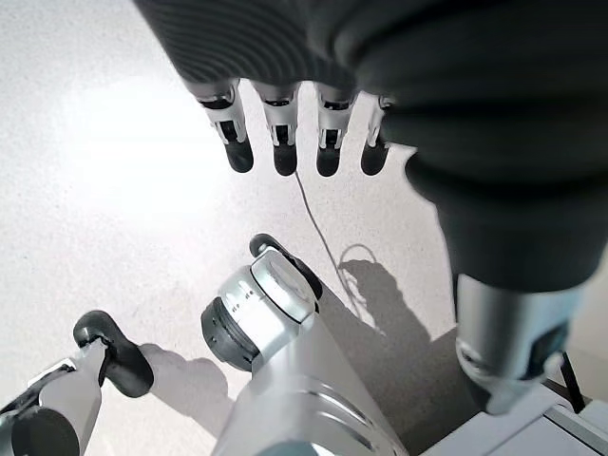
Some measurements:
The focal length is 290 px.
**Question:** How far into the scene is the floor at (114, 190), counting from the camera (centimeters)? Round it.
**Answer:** 62

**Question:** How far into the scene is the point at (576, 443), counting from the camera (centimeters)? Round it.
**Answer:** 49

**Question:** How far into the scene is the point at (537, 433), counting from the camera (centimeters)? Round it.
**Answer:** 53

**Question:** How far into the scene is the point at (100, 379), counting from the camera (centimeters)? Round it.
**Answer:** 48

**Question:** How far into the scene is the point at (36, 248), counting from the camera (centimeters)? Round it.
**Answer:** 61

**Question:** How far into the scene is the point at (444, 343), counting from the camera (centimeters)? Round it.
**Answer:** 70

